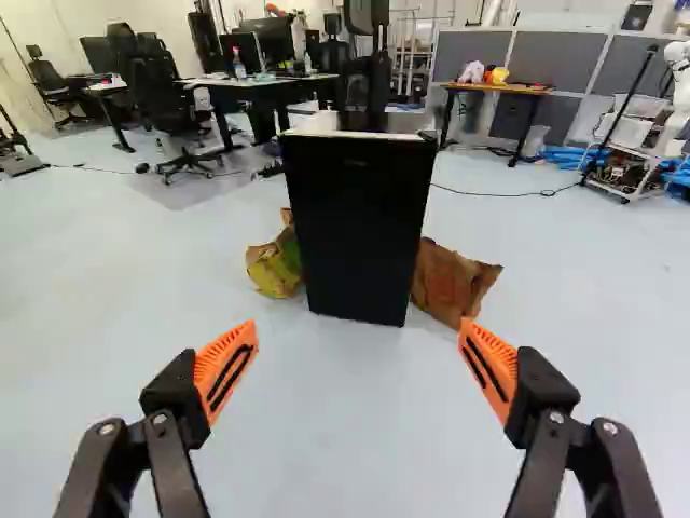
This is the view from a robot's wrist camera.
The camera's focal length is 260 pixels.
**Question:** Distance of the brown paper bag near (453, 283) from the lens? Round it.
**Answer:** 113 centimeters

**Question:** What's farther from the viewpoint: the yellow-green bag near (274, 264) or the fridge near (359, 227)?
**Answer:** the yellow-green bag

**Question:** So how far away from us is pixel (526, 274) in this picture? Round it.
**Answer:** 142 centimeters

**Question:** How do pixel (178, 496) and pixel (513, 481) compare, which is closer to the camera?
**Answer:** pixel (178, 496)

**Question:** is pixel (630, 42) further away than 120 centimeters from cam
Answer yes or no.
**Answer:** yes

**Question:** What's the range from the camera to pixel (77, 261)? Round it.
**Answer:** 155 centimeters

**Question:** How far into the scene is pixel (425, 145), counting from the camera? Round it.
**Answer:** 68 centimeters

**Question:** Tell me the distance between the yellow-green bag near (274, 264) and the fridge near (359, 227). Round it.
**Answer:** 56 centimeters

